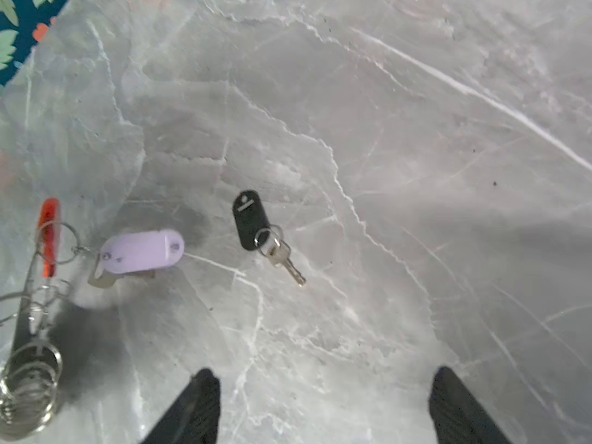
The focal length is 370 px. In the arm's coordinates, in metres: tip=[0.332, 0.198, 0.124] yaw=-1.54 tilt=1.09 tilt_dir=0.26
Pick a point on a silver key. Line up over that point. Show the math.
Silver key: pixel (280, 251)
Going straight down, the gripper lands at: (408, 403)
Offset right in the image ~ -0.071 m
Offset up in the image ~ 0.083 m
Image right, in the arm's axes = (cos(yaw), sin(yaw)) = (cos(-1.54), sin(-1.54)) = (0.031, -1.000)
Image up, in the arm's axes = (-sin(yaw), cos(yaw)) = (1.000, 0.031)
Move = offset right * image right + offset up * image up = -0.071 * (0.031, -1.000) + 0.083 * (1.000, 0.031) = (0.081, 0.074) m
Goal = tip + move = (0.332, 0.198) + (0.081, 0.074) = (0.413, 0.272) m
Distance to move = sqrt(0.081**2 + 0.074**2) = 0.110 m
Lined up before the move (within 0.02 m)? 0.110 >= 0.02, so no
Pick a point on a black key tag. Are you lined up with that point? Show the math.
Black key tag: pixel (250, 217)
Going straight down, the gripper lands at: (408, 403)
Offset right in the image ~ -0.097 m
Offset up in the image ~ 0.111 m
Image right, in the arm's axes = (cos(yaw), sin(yaw)) = (cos(-1.54), sin(-1.54)) = (0.031, -1.000)
Image up, in the arm's axes = (-sin(yaw), cos(yaw)) = (1.000, 0.031)
Move = offset right * image right + offset up * image up = -0.097 * (0.031, -1.000) + 0.111 * (1.000, 0.031) = (0.108, 0.100) m
Goal = tip + move = (0.332, 0.198) + (0.108, 0.100) = (0.440, 0.298) m
Distance to move = sqrt(0.108**2 + 0.100**2) = 0.147 m
Lined up (within 0.02 m)? 0.147 >= 0.02, so no
